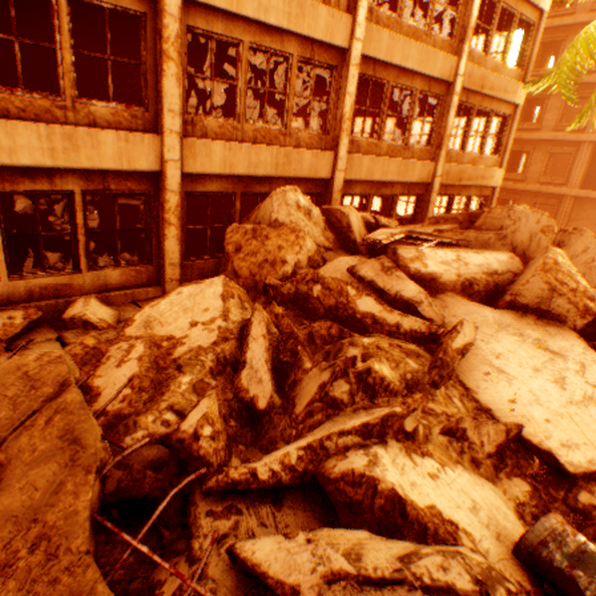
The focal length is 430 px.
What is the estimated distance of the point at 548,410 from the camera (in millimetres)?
6276

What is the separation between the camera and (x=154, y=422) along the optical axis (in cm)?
462

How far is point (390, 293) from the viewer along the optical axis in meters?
7.97

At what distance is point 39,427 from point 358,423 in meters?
2.85

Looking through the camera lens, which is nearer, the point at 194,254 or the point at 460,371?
the point at 460,371

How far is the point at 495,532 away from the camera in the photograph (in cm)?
388

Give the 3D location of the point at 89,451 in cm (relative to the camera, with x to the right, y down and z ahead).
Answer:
(-165, 122, 316)

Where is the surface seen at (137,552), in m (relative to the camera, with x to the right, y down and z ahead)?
(-1.45, 2.31, 3.58)

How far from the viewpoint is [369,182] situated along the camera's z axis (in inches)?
522

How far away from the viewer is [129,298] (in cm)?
882

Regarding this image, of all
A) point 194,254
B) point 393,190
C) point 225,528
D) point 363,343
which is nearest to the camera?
point 225,528

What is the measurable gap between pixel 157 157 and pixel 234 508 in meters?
7.06

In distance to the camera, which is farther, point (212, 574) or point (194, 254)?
point (194, 254)

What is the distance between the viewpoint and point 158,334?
6.17m

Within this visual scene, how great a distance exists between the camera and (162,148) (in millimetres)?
8401

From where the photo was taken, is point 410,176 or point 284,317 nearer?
point 284,317

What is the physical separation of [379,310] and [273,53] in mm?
6550

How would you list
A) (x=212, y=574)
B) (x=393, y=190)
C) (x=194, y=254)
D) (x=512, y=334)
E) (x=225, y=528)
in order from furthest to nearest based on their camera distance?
(x=393, y=190), (x=194, y=254), (x=512, y=334), (x=225, y=528), (x=212, y=574)

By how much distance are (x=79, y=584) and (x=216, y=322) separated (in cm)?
402

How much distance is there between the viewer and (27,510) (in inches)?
111

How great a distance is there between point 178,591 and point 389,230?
27.7 ft

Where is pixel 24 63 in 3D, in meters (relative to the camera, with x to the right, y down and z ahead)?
(-8.17, -6.93, 12.60)

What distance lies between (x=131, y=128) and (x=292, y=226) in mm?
3563
